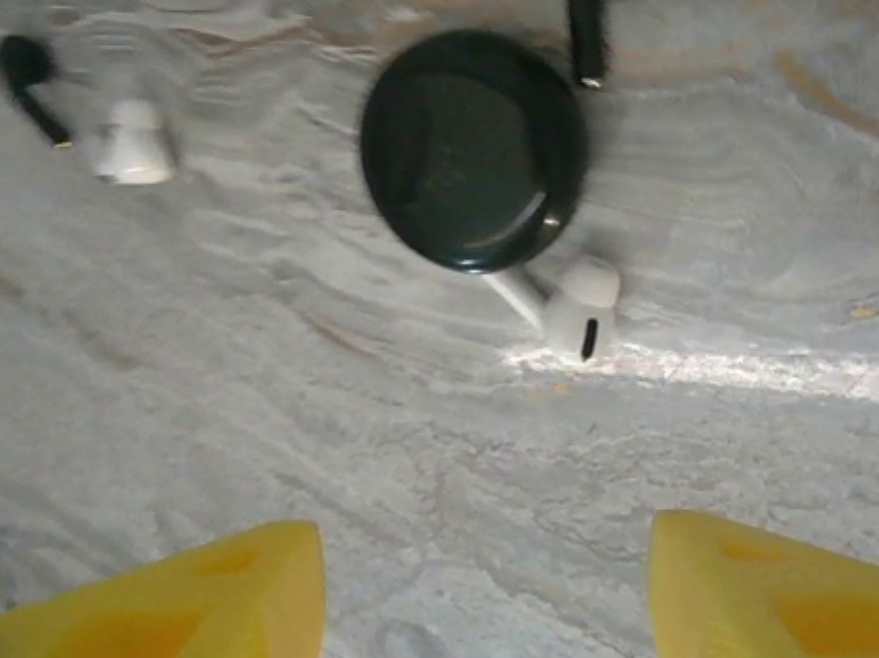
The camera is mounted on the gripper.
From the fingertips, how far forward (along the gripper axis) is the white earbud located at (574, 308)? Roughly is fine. 7 centimeters
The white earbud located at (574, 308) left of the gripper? no
